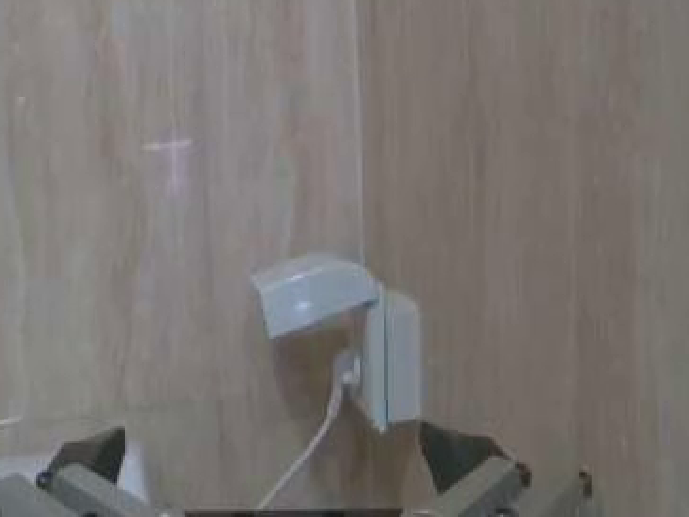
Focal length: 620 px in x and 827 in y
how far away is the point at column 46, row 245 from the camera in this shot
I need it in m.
0.62
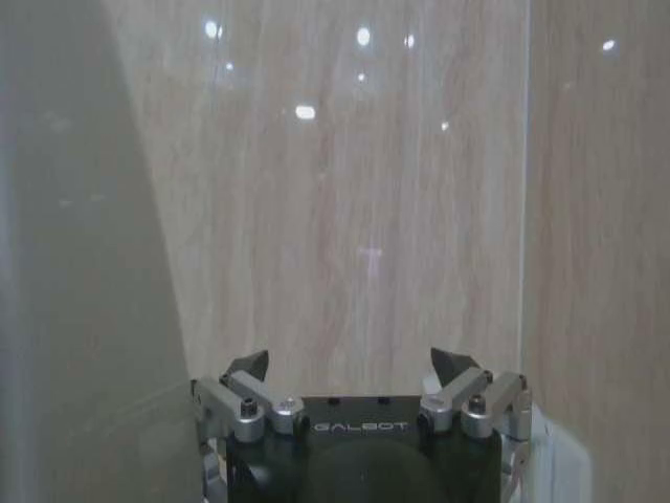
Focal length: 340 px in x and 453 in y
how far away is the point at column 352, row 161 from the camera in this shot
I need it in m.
0.53
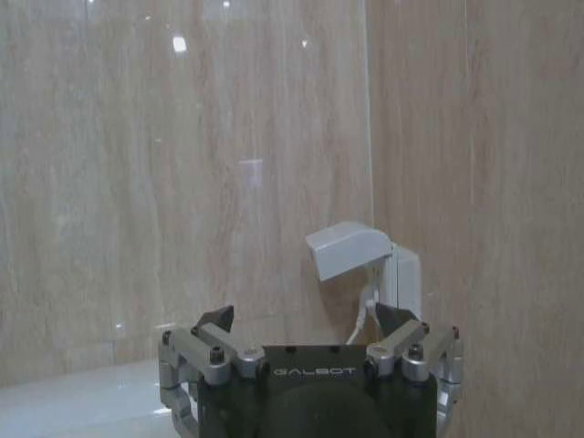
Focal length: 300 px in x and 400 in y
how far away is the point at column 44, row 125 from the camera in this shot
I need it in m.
0.47
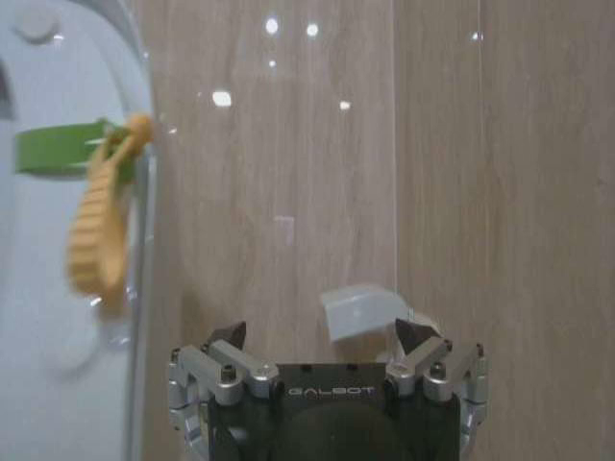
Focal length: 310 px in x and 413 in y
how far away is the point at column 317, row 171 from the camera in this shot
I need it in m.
0.58
